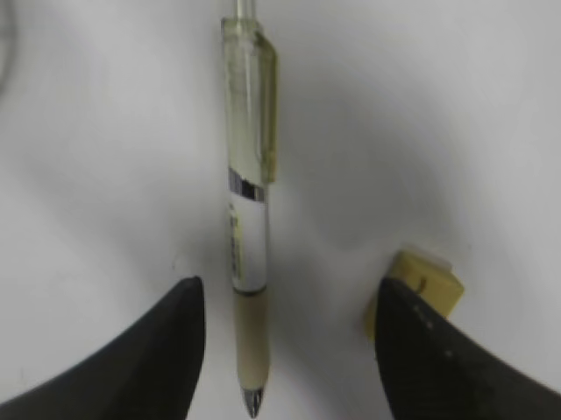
the spot at (206, 377) distance from lens ... 0.162 m.
depth of the spot at (400, 396) ... 0.100 m.
the spot at (169, 154) depth (from camera) ... 0.137 m.
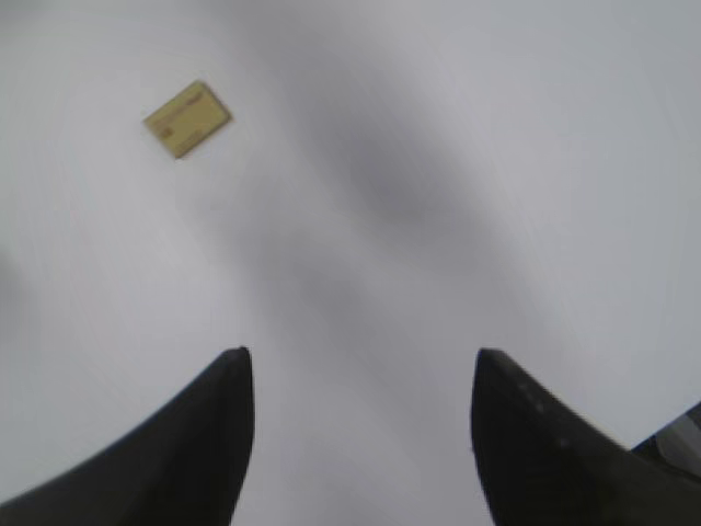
the yellow eraser @ (186, 118) distance from lens ... 0.246 m.
depth of the spot at (47, 367) ... 0.261 m.
the spot at (426, 157) depth (from camera) ... 0.258 m.
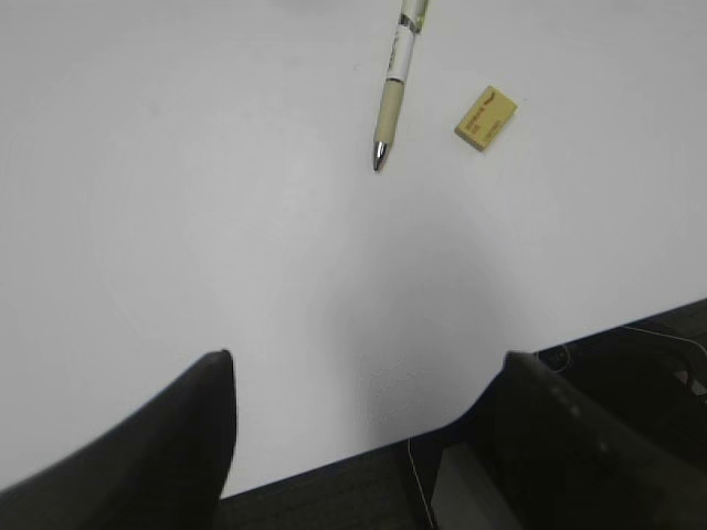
the spot at (542, 477) distance from lens ... 0.095 m.
depth of the beige pen @ (393, 95) ... 0.305 m.
the spot at (207, 400) depth (from camera) ... 0.100 m.
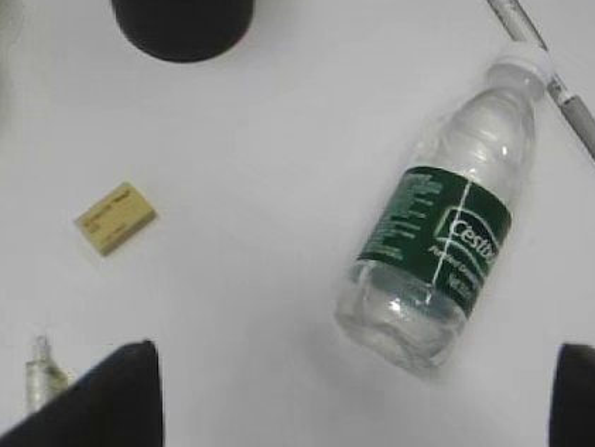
the bottle @ (443, 232) distance from lens ... 0.291 m.
depth of the spot at (318, 102) ... 0.352 m.
the spot at (78, 78) depth (from camera) ... 0.346 m.
